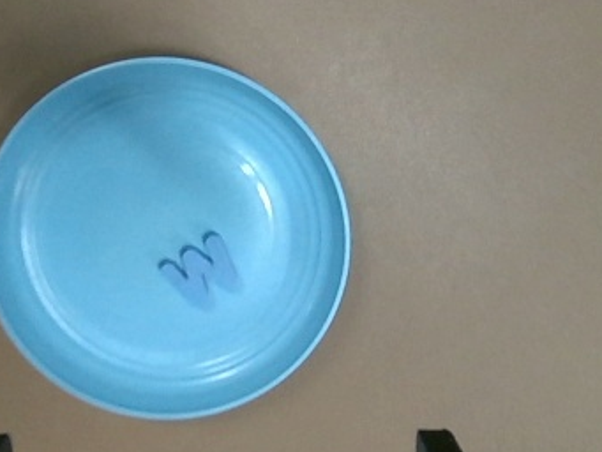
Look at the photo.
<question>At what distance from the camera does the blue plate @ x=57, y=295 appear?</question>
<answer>37.8 centimetres</answer>
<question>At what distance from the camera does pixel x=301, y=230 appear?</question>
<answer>38.0 centimetres</answer>
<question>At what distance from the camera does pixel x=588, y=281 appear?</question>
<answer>41.0 centimetres</answer>
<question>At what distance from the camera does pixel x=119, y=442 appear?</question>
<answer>40.9 centimetres</answer>
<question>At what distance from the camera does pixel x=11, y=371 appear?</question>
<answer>39.4 centimetres</answer>
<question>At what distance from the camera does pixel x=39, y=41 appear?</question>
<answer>35.5 centimetres</answer>
